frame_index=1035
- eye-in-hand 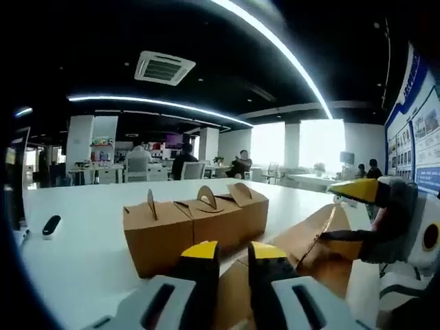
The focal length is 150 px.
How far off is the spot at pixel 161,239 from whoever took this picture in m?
Roughly 0.162 m.
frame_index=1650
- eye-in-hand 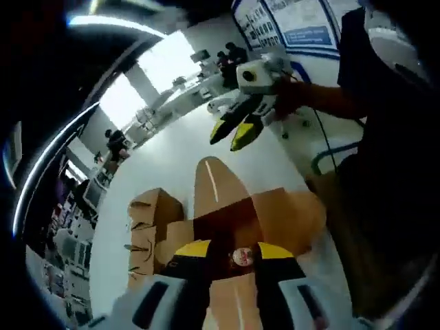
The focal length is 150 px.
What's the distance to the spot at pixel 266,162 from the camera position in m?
Roughly 0.328 m.
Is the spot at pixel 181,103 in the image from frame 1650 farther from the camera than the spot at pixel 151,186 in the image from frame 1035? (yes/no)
Yes.
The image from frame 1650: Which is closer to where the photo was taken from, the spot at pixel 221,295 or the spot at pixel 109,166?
The spot at pixel 221,295.
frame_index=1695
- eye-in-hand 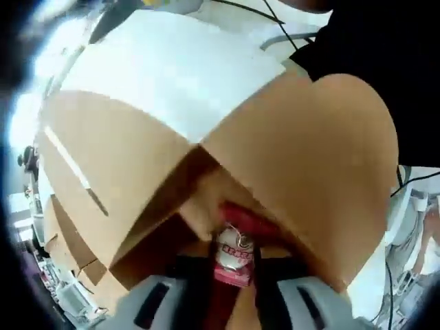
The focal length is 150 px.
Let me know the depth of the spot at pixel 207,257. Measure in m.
Roughly 0.084 m.
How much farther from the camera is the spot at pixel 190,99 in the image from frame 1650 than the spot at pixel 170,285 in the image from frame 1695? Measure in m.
2.267 m.
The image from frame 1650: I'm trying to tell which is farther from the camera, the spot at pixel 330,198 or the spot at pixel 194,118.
The spot at pixel 194,118.
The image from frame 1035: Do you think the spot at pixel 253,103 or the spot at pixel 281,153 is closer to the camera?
The spot at pixel 253,103.
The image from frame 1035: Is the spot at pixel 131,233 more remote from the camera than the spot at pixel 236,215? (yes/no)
No.
